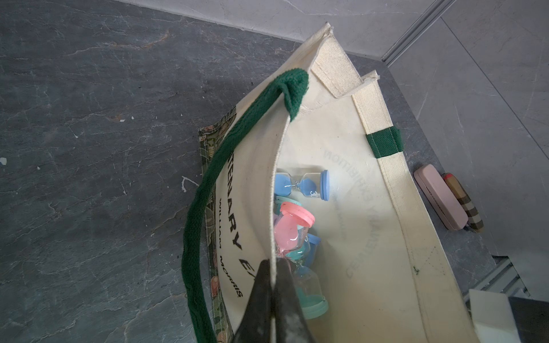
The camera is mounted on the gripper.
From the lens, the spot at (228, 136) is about 5 in away.
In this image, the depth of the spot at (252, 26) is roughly 20 in.
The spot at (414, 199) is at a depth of 9 in.
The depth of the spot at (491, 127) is 22 in.
